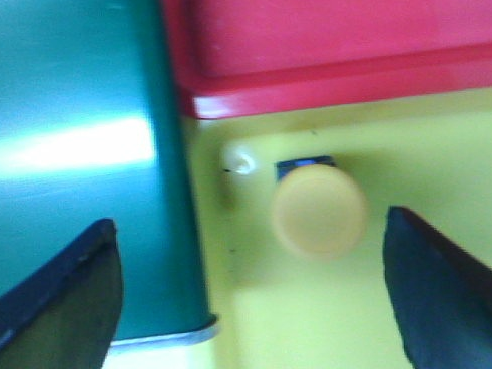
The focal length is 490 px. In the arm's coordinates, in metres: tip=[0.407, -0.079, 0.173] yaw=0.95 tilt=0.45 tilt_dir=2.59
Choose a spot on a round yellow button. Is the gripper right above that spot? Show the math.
Round yellow button: pixel (319, 211)
Going straight down, the gripper lands at: (264, 216)
Error right in the image ≈ 0.021 m
Error up in the image ≈ 0.002 m
Image right, in the arm's axes = (cos(yaw), sin(yaw)) = (cos(0.95), sin(0.95)) = (0.582, 0.813)
Image up, in the arm's axes = (-sin(yaw), cos(yaw)) = (-0.813, 0.582)
Move = error right · image right + error up · image up = 0.021 · (0.582, 0.813) + 0.002 · (-0.813, 0.582) = (0.011, 0.018) m
Goal = tip + move = (0.407, -0.079) + (0.011, 0.018) = (0.418, -0.061) m
Distance to move = √(0.011² + 0.018²) = 0.021 m
Lined up (within 0.02 m)? 0.021 ≥ 0.02, so no
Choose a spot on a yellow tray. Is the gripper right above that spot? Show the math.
Yellow tray: pixel (470, 159)
Going straight down, the gripper lands at: (264, 216)
Error right in the image ≈ 0.108 m
Error up in the image ≈ 0.021 m
Image right, in the arm's axes = (cos(yaw), sin(yaw)) = (cos(0.95), sin(0.95)) = (0.582, 0.813)
Image up, in the arm's axes = (-sin(yaw), cos(yaw)) = (-0.813, 0.582)
Move = error right · image right + error up · image up = 0.108 · (0.582, 0.813) + 0.021 · (-0.813, 0.582) = (0.046, 0.100) m
Goal = tip + move = (0.407, -0.079) + (0.046, 0.100) = (0.453, 0.021) m
Distance to move = √(0.046² + 0.100²) = 0.110 m
Lined up (within 0.02 m)? 0.110 ≥ 0.02, so no
